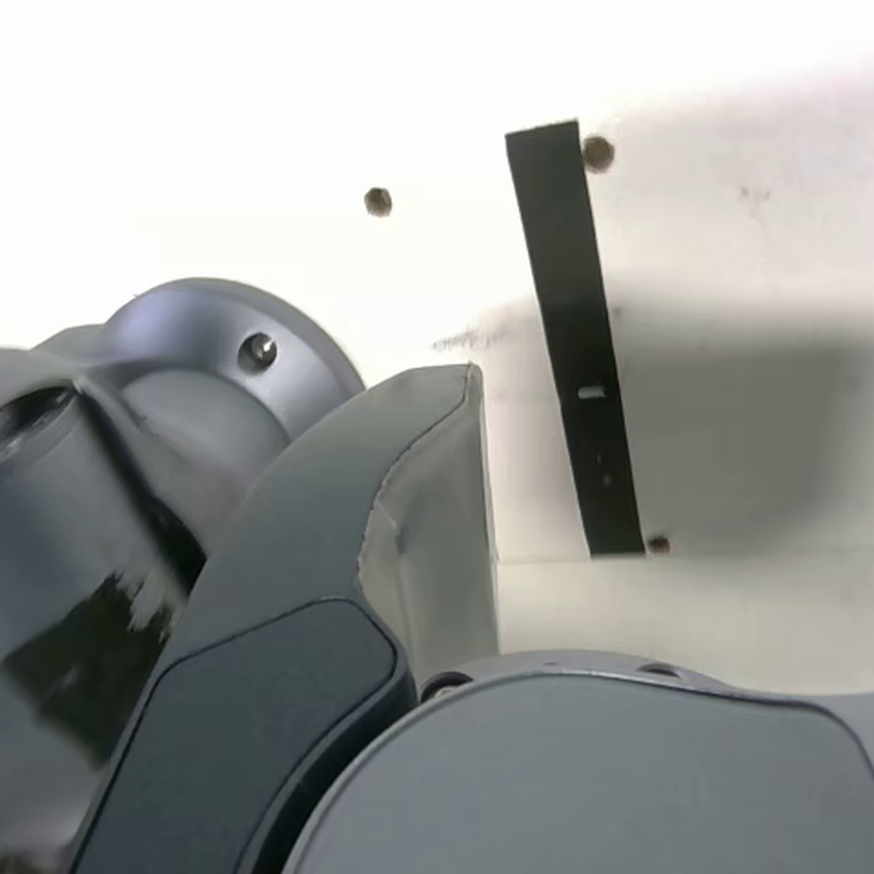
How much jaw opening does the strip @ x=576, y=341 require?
2.0 cm
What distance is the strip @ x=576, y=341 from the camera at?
22.0 cm
